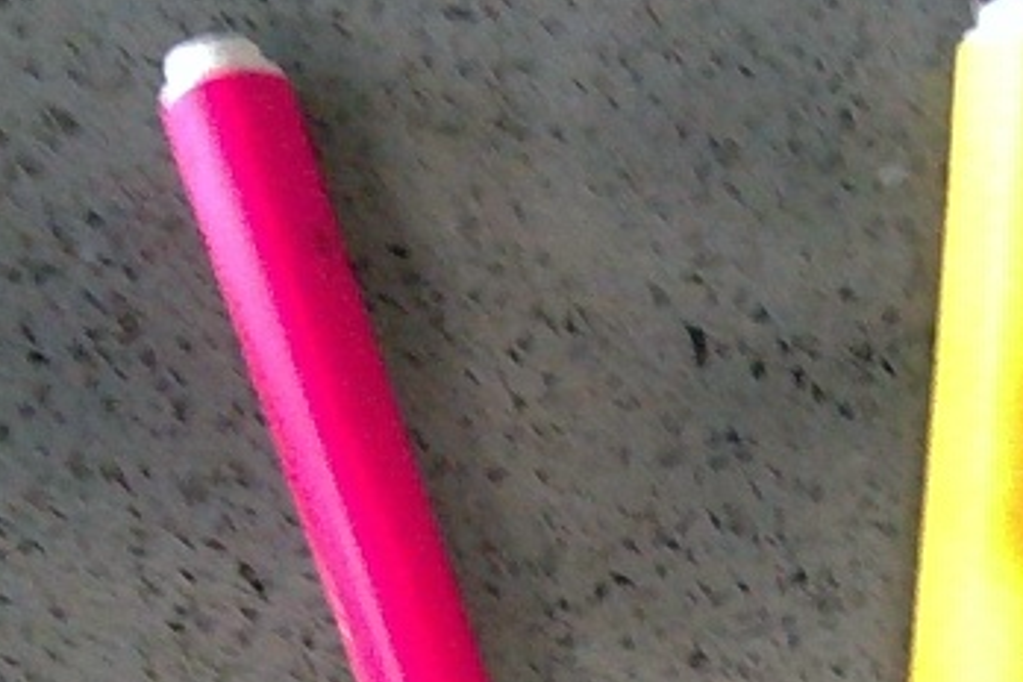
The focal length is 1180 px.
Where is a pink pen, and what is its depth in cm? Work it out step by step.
Pixel: (360, 604)
Edges: (318, 575), (438, 535)
Apparent size = sqrt((438 - 318)**2 + (575 - 535)**2) = 126 px
Actual size ~ 1.5 cm
Depth = focal length * actual size / apparent size = 1180 * 1.5 / 126 = 14.0 cm
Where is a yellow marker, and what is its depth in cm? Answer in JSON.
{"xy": [992, 489], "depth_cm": 13.5}
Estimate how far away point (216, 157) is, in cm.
13.6
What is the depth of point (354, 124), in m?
0.15
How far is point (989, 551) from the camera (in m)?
0.14
